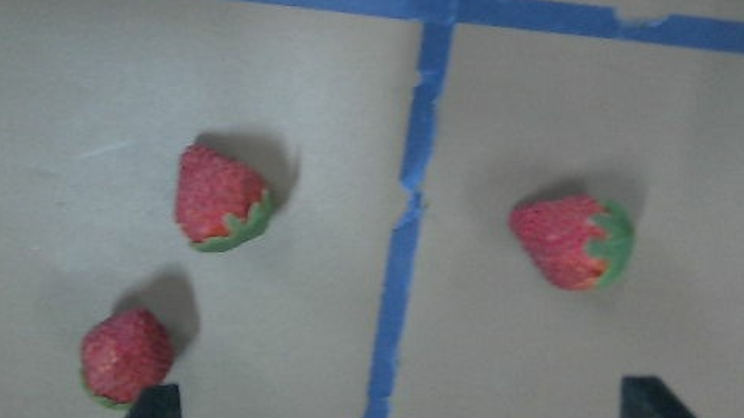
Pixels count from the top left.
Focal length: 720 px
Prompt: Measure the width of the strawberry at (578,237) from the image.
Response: Close to 33 mm.

